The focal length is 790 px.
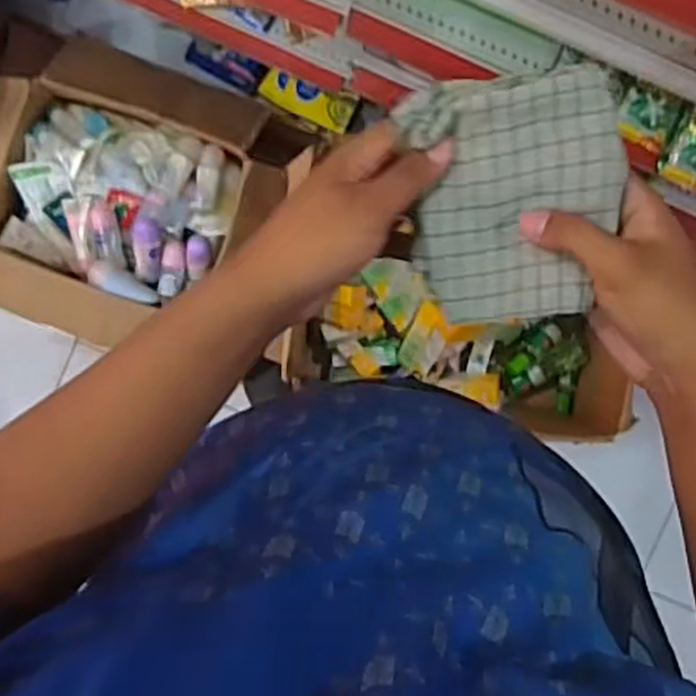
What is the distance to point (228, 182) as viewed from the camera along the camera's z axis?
47.93 inches

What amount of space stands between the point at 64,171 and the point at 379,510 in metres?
1.003

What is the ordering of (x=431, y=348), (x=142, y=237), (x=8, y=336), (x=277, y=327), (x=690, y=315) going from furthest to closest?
1. (x=8, y=336)
2. (x=142, y=237)
3. (x=431, y=348)
4. (x=277, y=327)
5. (x=690, y=315)

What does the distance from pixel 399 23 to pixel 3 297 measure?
0.781m

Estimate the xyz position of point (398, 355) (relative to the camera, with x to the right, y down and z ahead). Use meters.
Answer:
(0.069, 0.010, 1.078)

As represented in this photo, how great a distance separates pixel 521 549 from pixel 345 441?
124 millimetres

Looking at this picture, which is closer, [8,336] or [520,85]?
[520,85]

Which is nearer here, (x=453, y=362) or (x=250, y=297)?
(x=250, y=297)

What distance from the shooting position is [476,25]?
0.850 meters

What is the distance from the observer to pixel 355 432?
0.489m

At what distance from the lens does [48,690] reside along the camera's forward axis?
281 mm

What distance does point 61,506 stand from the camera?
16.94 inches

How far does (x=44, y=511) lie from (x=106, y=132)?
935mm

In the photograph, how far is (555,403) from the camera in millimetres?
1118

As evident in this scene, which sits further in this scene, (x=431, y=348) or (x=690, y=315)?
(x=431, y=348)

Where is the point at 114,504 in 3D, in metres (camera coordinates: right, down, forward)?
(-0.131, 0.088, 0.449)

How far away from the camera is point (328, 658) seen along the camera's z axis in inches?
12.19

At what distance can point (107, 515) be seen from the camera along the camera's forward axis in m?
0.449

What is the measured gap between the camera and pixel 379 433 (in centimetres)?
49.0

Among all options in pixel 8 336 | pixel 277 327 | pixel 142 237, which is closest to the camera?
pixel 277 327

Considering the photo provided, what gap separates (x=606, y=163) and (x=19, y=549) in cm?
37.4

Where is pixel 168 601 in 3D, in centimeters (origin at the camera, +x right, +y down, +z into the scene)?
(-7.4, 10.4, 32.7)

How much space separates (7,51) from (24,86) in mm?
190
